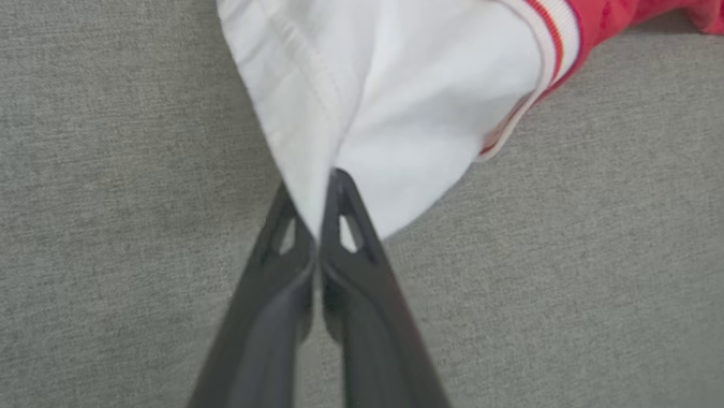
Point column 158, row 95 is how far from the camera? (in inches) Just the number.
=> 6.8
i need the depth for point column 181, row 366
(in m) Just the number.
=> 0.180
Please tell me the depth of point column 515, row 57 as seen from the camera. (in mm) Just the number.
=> 148
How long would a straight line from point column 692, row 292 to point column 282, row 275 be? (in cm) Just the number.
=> 25.4
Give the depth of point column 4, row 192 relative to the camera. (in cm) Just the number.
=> 15.6
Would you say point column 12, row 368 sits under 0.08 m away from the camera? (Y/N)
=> N
